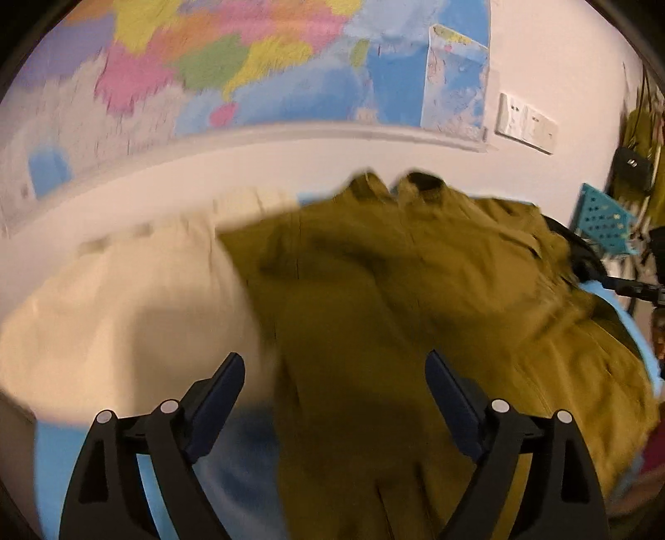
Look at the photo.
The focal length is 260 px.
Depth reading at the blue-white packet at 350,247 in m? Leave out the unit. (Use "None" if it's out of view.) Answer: None
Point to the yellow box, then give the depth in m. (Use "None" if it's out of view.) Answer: None
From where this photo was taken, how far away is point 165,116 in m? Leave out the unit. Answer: 0.199
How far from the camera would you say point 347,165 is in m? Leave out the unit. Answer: 0.325
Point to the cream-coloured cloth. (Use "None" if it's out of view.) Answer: 124,315
